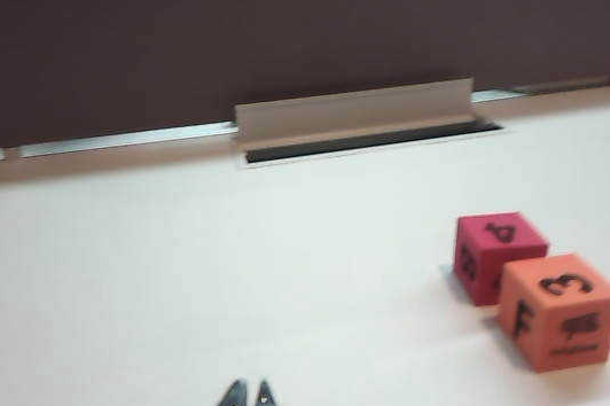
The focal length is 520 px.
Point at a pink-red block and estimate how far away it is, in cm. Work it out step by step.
Location: (498, 254)
Opposite edges: (458, 279), (523, 216)
Apparent size = √((523 - 458)² + (279 - 216)²) = 91 px
True size ≈ 7.0 cm
Depth = focal length × true size / apparent size = 520 × 7.0 / 91 = 40.0 cm
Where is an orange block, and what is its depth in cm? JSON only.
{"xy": [558, 312], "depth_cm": 31.1}
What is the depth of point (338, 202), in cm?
56.4
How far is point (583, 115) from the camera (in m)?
0.787
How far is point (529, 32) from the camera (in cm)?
82.2
